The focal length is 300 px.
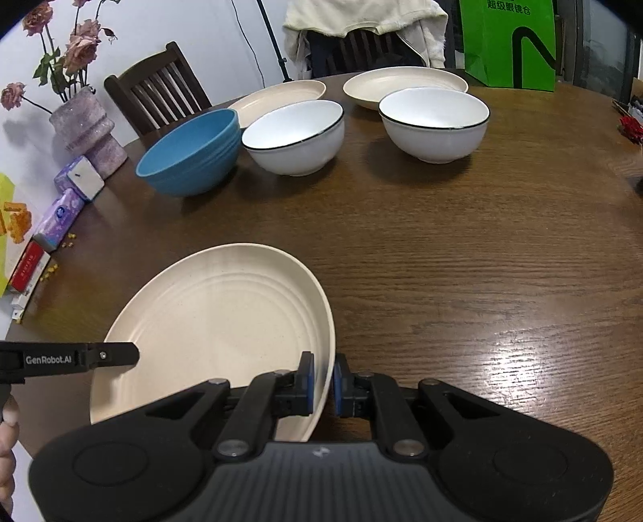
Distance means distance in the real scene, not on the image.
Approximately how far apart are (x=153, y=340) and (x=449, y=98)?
14.93 inches

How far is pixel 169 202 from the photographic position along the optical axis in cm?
37.1

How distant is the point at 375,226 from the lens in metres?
0.249

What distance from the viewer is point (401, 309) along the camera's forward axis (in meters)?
0.202

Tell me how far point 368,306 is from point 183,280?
139mm

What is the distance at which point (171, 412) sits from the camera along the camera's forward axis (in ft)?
0.239

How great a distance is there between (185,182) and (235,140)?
3.00 inches

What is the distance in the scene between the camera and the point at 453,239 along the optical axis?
224 mm

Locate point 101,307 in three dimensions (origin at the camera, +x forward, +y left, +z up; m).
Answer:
(0.289, 0.266, -0.021)

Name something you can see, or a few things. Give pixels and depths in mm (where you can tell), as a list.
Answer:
- purple vase (87,129)
- large cream plate (217,325): 195 mm
- blue bowl (191,155): 271 mm
- green bag (510,40)

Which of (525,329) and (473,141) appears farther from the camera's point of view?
(473,141)

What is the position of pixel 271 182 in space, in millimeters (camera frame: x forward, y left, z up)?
(325, 58, 125)

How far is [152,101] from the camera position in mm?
748

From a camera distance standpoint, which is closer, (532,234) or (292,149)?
(532,234)

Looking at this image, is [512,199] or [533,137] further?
[533,137]

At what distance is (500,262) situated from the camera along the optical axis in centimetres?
20.1

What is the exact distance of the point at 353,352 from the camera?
0.194 m

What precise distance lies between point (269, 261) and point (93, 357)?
13.9cm
